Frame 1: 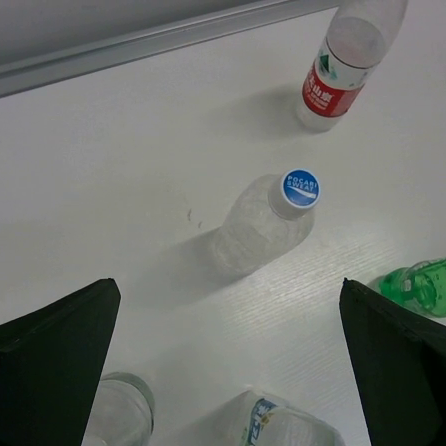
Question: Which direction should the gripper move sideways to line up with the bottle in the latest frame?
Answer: right

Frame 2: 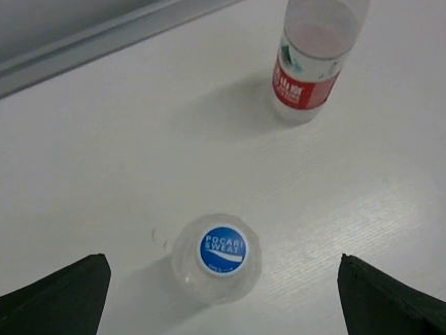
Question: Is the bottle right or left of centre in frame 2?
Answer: right

